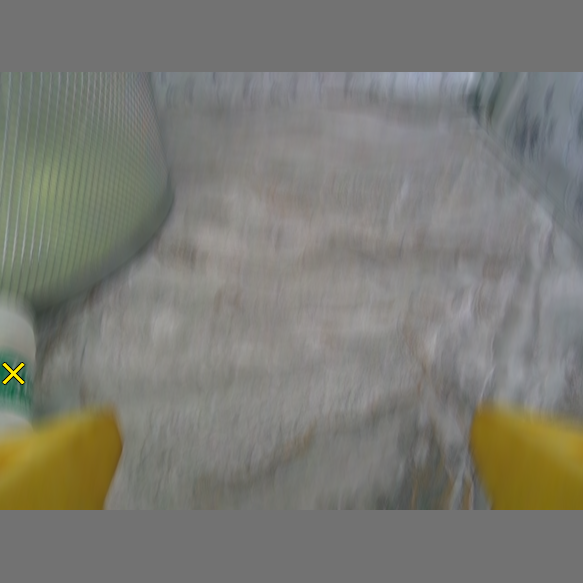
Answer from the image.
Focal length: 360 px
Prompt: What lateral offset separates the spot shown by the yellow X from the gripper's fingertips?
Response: Left 4.2 inches.

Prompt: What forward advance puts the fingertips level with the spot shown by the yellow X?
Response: Approximately 1.5 inches.

